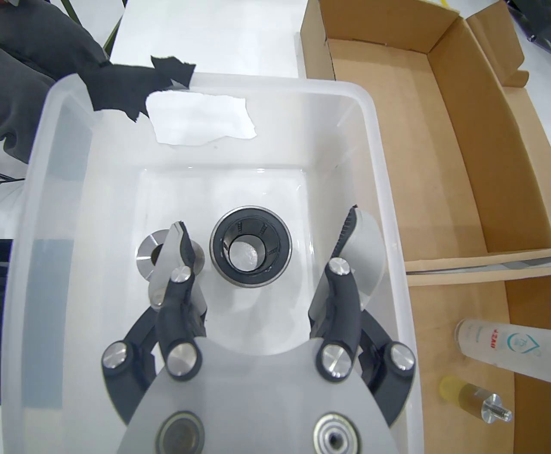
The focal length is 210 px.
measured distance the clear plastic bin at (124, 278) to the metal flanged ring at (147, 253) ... 6.6 cm
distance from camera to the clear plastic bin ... 17.7 cm
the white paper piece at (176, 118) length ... 7.1 cm
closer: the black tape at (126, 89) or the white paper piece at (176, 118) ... the black tape
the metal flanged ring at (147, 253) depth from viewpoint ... 13.9 cm
